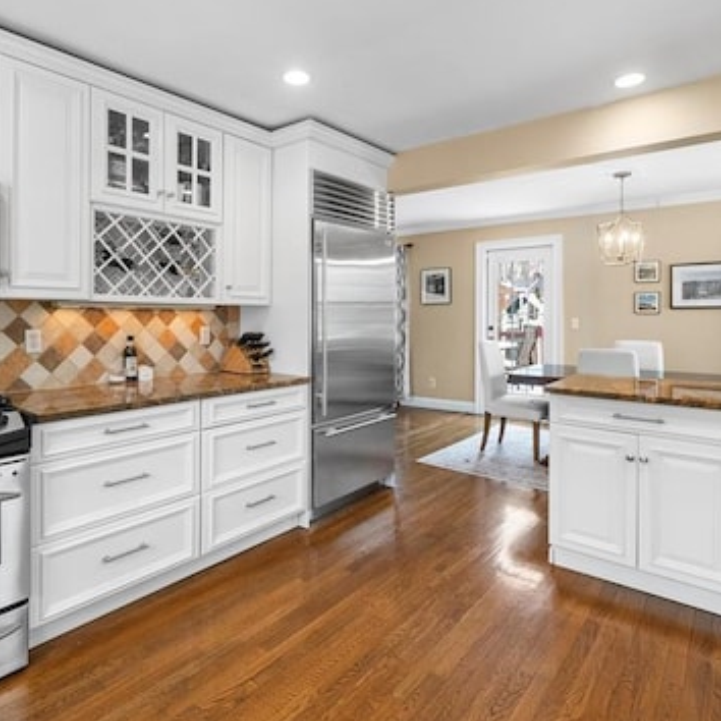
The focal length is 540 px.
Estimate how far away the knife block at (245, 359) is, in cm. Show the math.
Edge pixels: (221, 359), (269, 364)
Actual size ≈ 30.3 cm
Apparent size = √((269 − 221)² + (364 − 359)²) = 48 px
Depth = focal length × actual size / apparent size = 540 × 30.3 / 48 = 340.9 cm
